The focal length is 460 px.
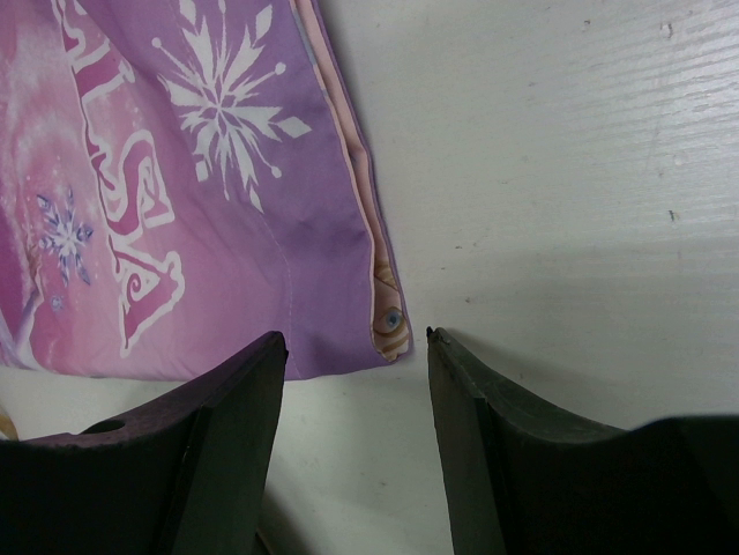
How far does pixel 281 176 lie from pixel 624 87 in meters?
0.12

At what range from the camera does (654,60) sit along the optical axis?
0.10 metres

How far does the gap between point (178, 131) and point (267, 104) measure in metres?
0.06

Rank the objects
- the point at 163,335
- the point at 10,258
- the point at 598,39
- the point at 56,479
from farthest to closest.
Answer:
the point at 10,258 → the point at 163,335 → the point at 598,39 → the point at 56,479

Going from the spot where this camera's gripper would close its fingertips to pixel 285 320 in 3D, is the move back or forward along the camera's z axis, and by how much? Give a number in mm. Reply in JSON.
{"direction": "forward", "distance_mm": 35}

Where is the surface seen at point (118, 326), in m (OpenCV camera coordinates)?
(-0.152, 0.027, 0.273)

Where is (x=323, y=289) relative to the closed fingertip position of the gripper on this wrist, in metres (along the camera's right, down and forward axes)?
(-0.013, -0.016, 0.021)

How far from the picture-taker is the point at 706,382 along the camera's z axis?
0.342 feet

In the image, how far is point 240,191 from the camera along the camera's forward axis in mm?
189

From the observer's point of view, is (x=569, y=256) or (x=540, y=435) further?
(x=569, y=256)

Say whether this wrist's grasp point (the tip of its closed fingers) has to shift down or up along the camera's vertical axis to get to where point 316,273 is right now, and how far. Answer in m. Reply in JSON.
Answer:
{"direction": "up", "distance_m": 0.022}

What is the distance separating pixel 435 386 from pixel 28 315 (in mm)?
368

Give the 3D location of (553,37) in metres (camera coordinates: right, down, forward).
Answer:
(0.046, -0.062, 0.115)

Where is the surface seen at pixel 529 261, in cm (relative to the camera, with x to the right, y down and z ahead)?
(4.3, -0.5, 12.5)

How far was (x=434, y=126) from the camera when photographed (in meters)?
0.14

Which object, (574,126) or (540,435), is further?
(574,126)

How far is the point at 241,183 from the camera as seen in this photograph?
7.36 inches

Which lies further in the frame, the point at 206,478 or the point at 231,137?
the point at 231,137

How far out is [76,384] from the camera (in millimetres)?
331

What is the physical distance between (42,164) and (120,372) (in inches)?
5.85

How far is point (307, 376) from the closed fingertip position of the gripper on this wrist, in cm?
4.0

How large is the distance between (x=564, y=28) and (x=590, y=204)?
45 mm

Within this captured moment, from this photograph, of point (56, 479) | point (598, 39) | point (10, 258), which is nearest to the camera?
point (56, 479)

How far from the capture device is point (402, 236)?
14.9cm

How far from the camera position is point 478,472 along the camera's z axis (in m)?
0.07

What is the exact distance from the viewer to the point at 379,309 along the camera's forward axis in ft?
0.51
